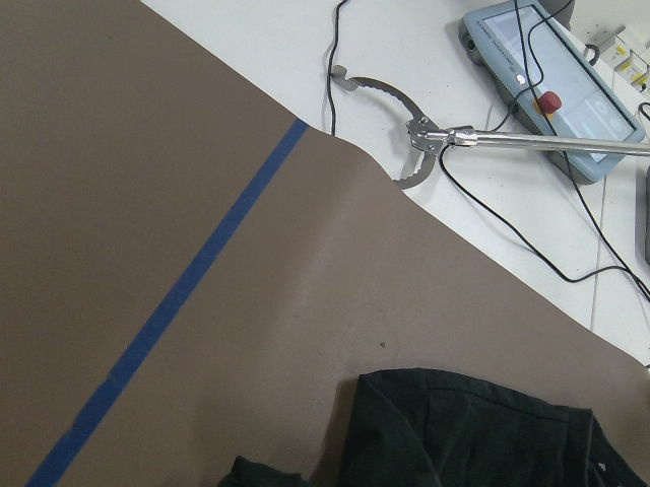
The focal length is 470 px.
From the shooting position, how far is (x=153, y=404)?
0.743 ft

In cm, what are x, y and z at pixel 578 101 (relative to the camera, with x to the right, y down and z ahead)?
(36.9, -21.1, 68.7)

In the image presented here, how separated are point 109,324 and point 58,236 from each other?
2.05 inches

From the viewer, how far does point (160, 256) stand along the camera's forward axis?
25.7 cm

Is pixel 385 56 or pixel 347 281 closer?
pixel 347 281

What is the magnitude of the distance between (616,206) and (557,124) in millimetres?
159

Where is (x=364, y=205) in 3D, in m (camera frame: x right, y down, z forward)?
(0.027, -0.029, 0.333)

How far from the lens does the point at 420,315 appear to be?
31.8cm

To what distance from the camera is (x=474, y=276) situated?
0.354m

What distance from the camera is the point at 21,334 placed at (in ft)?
0.704

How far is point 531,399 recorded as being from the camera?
326 mm

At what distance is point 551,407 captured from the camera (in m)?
0.328

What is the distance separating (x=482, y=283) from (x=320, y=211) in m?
0.138

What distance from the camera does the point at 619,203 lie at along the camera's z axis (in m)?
0.686

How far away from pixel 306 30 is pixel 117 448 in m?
0.474

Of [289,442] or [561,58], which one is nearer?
[289,442]

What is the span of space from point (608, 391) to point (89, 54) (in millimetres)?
440

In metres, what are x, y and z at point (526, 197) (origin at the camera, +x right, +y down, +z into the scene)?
(0.254, -0.062, 0.598)

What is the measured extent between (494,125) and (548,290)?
0.229m

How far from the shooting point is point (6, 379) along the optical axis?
20.5cm

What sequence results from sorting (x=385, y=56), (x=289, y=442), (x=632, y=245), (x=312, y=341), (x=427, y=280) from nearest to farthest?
(x=289, y=442), (x=312, y=341), (x=427, y=280), (x=385, y=56), (x=632, y=245)

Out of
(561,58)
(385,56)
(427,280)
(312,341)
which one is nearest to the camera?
(312,341)

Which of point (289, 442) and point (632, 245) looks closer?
point (289, 442)
